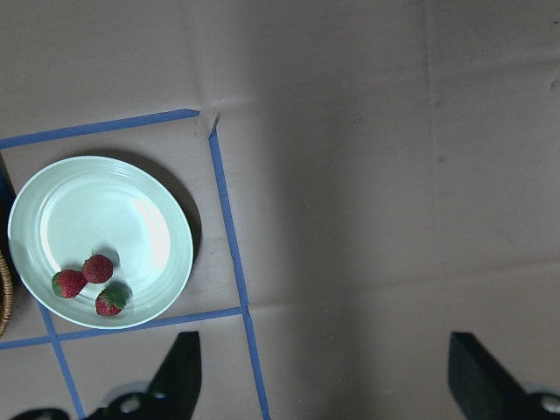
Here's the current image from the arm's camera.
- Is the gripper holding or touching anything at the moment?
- No, the gripper's fingers are apart with nothing visible between them.
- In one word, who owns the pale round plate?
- Unknown
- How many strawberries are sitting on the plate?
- There are three strawberries on the plate.
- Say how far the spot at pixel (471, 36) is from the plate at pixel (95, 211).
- 44.1 centimetres.
